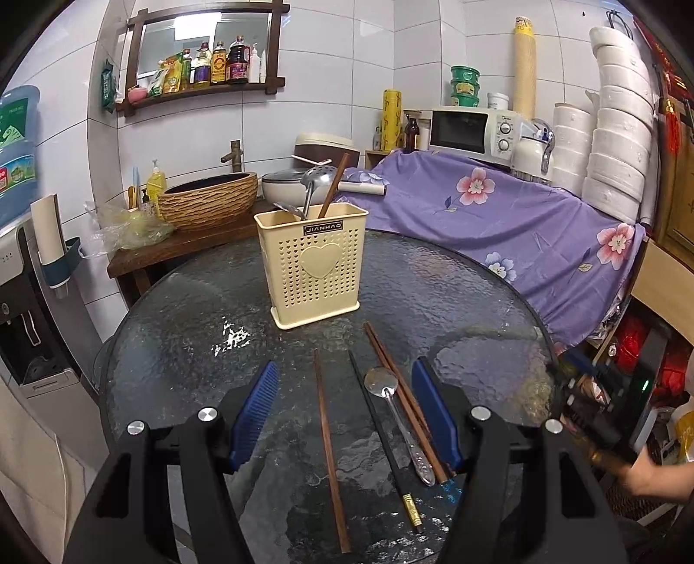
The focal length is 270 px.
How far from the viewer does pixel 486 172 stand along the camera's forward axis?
2.778ft

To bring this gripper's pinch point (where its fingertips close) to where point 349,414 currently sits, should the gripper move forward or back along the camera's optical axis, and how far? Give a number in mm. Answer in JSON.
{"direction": "forward", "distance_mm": 134}

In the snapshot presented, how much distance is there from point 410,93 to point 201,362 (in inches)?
63.73

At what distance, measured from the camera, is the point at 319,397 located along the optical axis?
11.12 inches

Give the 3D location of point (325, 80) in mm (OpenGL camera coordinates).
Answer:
(-109, 1108, -1058)

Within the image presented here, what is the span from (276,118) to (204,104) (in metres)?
0.370

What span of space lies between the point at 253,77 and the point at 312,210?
3.274 ft

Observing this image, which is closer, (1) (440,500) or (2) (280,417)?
(1) (440,500)

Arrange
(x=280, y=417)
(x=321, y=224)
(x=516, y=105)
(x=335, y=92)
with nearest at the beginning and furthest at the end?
1. (x=280, y=417)
2. (x=321, y=224)
3. (x=516, y=105)
4. (x=335, y=92)

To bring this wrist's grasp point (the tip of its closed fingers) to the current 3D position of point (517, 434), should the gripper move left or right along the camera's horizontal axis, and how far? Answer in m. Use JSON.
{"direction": "right", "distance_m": 0.058}

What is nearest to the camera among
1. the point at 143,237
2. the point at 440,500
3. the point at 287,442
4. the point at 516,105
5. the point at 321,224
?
the point at 440,500

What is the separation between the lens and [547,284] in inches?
26.57

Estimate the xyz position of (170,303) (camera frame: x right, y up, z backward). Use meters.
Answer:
(-0.335, -0.021, -0.428)

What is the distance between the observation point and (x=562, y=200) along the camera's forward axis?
2.015ft

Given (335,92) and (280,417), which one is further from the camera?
(335,92)

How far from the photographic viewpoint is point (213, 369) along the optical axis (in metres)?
0.308

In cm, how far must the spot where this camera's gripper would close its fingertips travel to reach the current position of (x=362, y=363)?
20.9

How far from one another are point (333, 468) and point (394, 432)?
7.4 centimetres

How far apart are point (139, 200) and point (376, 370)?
118.3 centimetres

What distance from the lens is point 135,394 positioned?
0.250m

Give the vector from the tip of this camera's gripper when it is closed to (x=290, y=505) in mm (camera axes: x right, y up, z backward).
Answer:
(-49, -152, -44)

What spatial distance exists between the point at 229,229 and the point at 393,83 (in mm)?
1350

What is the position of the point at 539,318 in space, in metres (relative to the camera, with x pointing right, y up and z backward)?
(0.362, -0.048, -0.402)

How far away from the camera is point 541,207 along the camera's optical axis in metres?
0.675

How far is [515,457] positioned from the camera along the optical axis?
0.061 meters

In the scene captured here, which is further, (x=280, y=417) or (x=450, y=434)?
(x=280, y=417)

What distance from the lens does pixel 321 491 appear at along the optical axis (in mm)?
189
